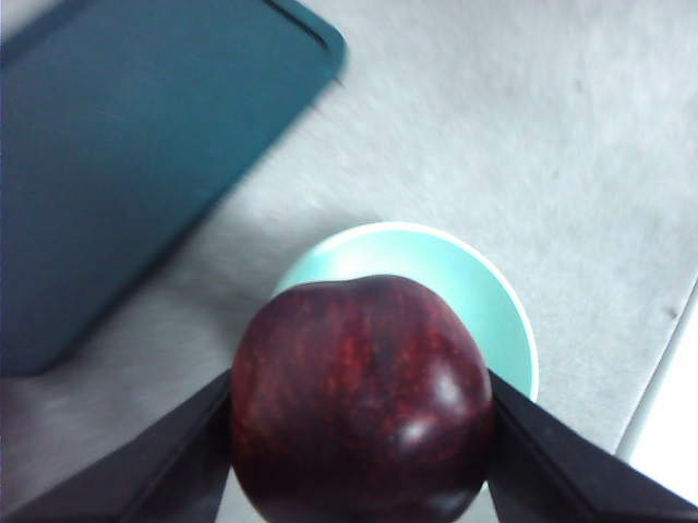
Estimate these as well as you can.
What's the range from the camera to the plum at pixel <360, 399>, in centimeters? 9.4 cm
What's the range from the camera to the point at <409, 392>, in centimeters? 9.4 cm
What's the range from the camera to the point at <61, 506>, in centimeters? 7.0 cm
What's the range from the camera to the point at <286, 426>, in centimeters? 9.6 cm
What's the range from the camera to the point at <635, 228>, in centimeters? 31.3 cm
